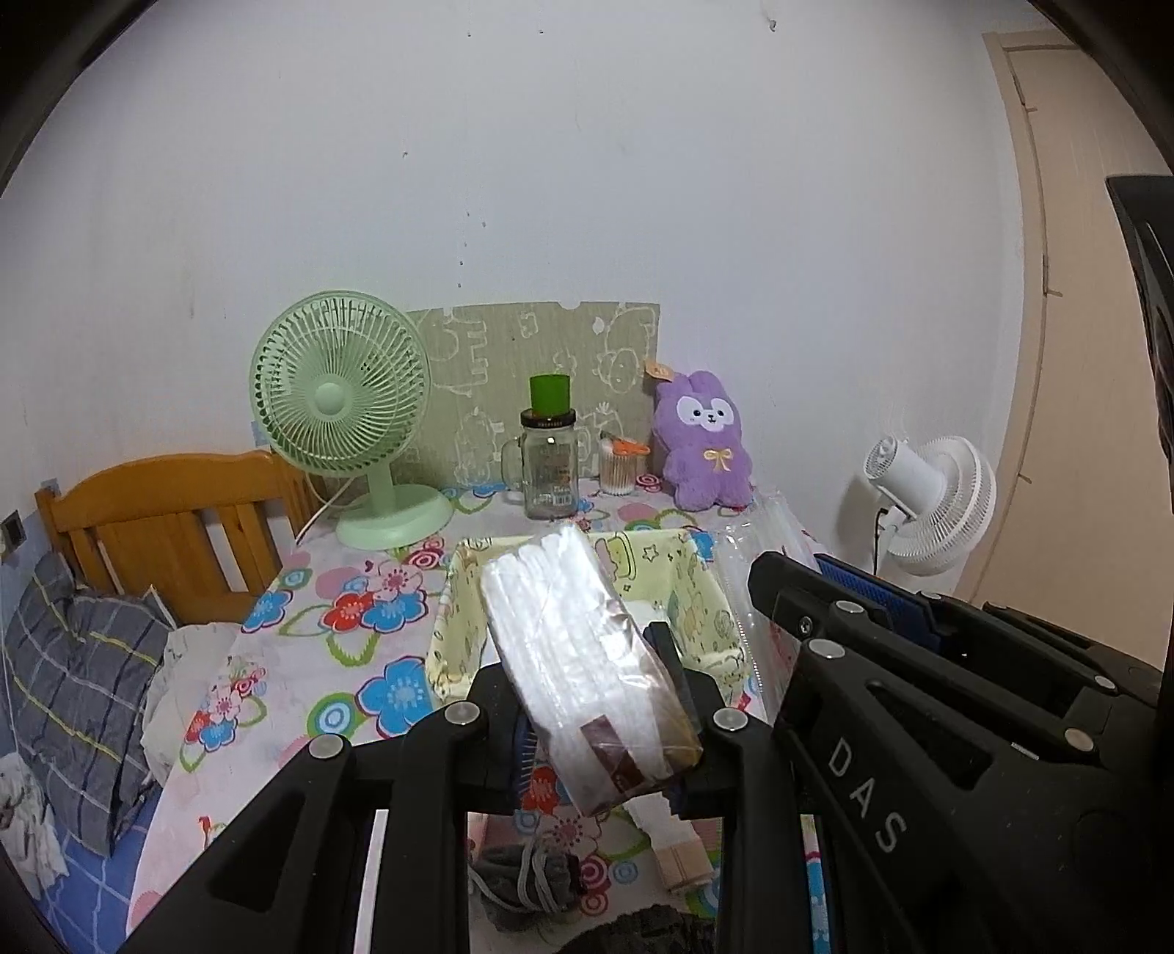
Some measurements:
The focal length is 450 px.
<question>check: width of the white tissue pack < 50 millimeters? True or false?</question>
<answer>true</answer>
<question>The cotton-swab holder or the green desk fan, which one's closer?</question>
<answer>green desk fan</answer>
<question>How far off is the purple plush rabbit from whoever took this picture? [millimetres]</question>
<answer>621</answer>
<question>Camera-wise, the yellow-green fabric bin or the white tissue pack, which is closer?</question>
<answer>white tissue pack</answer>
